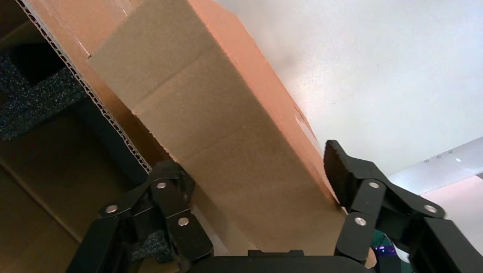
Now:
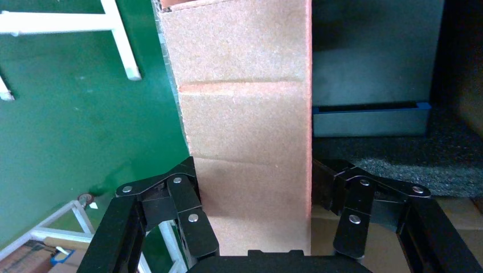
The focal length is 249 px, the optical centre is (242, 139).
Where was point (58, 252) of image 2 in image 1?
out of view
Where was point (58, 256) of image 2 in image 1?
out of view
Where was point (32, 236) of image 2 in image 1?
out of view
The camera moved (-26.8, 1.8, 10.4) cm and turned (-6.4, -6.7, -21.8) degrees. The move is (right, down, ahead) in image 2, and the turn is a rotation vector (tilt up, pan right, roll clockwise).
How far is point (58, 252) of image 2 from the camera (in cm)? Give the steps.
In image 1: out of view, so can't triangulate
Estimated depth ≈ 115.4 cm
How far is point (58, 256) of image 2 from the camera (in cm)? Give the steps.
In image 1: out of view, so can't triangulate
Estimated depth ≈ 113.0 cm
